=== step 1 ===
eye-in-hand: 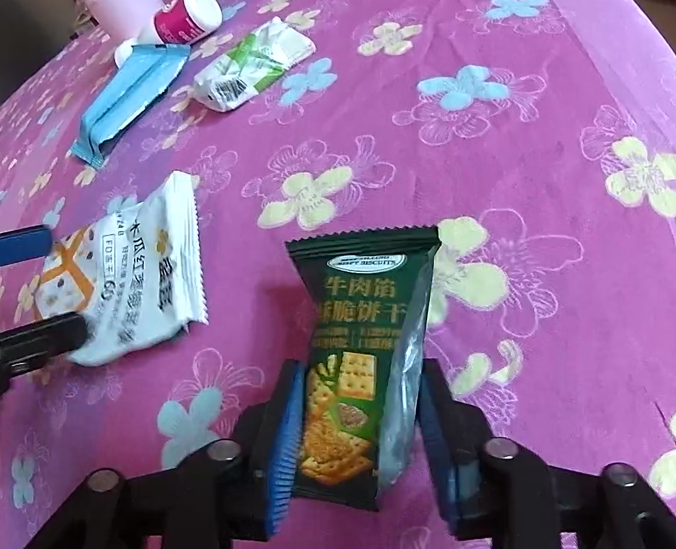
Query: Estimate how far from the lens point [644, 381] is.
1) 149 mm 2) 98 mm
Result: 2)
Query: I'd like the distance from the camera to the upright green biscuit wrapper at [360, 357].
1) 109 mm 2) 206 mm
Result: 1)
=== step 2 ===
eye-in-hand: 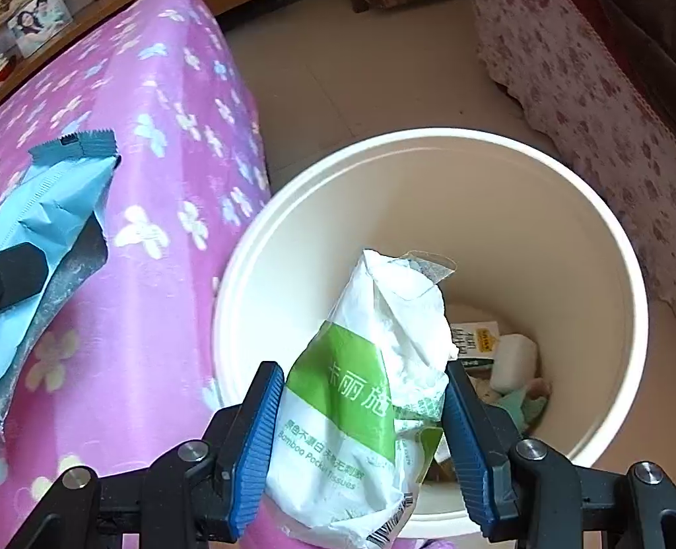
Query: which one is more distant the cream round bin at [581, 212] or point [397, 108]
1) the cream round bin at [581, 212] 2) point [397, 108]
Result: 2)
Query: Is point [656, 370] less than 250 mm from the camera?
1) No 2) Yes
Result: 1)
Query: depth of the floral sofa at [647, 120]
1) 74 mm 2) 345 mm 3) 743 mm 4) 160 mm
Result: 2)
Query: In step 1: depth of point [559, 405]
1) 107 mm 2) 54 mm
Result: 1)
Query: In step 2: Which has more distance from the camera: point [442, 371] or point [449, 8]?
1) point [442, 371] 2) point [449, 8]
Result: 2)
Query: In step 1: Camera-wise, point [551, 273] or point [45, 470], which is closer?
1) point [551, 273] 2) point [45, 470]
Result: 1)
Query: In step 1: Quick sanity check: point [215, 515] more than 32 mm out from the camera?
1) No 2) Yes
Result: 2)
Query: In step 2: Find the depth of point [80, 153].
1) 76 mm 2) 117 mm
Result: 2)
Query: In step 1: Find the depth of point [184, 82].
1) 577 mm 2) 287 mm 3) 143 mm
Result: 2)
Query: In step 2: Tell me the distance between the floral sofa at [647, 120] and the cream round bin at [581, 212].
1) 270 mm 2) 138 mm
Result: 1)
